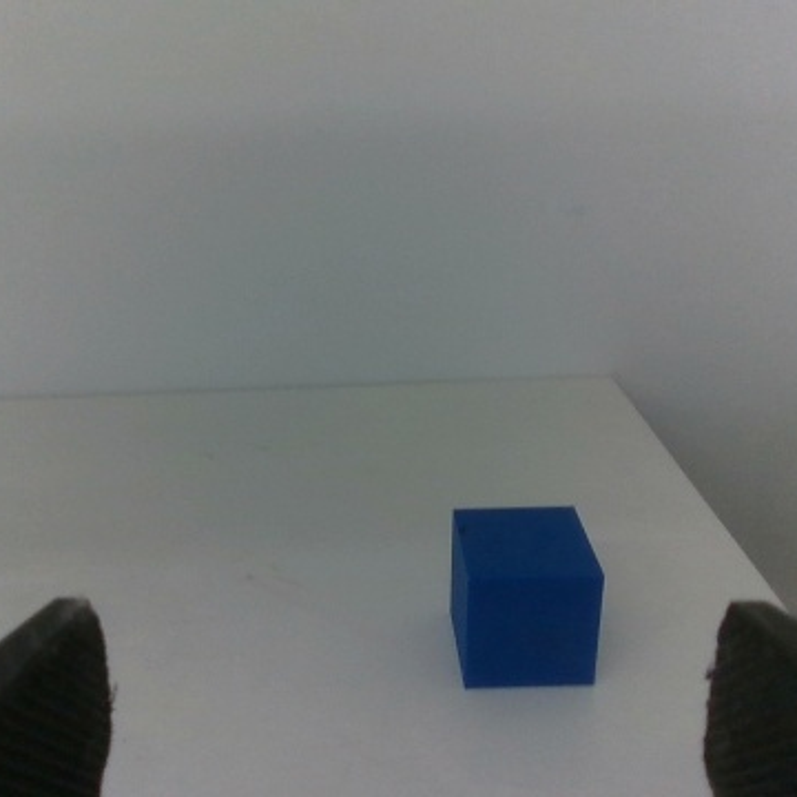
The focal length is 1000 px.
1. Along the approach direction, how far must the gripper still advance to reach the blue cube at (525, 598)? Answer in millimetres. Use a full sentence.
Only counting the approach direction, the blue cube at (525, 598) is forward of the fingertip plane by 218 mm.
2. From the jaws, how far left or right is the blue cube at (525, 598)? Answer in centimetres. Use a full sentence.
Taken left-right from the claw, the blue cube at (525, 598) is located 5.4 cm right.
